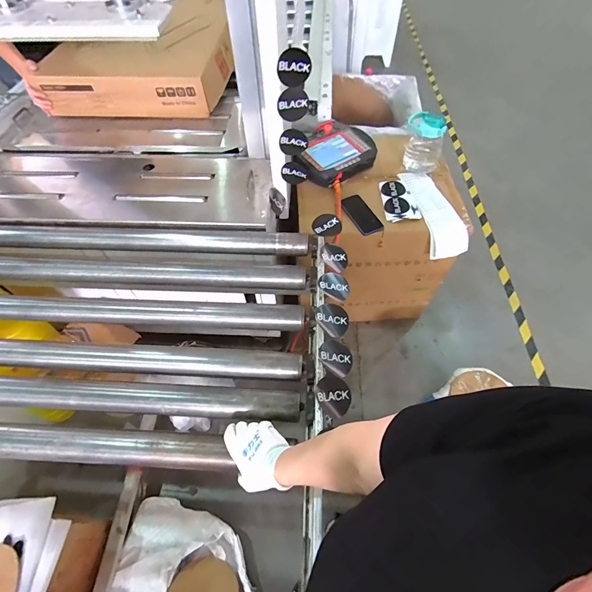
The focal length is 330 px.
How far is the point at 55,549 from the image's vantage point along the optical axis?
0.811 metres

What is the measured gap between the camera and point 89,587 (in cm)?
95.7

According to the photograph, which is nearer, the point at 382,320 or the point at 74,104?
the point at 74,104

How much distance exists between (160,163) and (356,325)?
978mm

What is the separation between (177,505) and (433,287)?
1.191m

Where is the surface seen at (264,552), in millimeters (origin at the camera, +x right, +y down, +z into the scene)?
(-105, 843, 1096)

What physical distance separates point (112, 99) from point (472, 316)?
166.6 centimetres

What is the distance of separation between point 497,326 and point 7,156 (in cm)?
203.2

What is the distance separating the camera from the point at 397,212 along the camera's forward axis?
41.99 inches

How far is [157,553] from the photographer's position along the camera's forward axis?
0.993 metres

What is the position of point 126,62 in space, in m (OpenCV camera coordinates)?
(-0.578, -0.797, 1.141)

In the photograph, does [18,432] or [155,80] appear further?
[155,80]

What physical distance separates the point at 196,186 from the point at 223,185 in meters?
0.090

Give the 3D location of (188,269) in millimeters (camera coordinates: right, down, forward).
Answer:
(-255, -63, 792)

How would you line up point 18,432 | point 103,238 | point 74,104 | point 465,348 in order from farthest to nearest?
point 465,348 > point 74,104 > point 103,238 > point 18,432

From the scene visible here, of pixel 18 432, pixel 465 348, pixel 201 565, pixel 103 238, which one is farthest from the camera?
pixel 465 348

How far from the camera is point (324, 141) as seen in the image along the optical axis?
3.874 ft

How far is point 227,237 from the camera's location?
853 millimetres

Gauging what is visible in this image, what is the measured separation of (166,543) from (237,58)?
1353 millimetres

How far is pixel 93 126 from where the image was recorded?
1159 mm

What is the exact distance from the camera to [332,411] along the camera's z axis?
0.598 m

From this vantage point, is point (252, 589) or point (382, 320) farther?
point (382, 320)

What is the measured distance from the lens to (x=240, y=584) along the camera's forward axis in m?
0.989
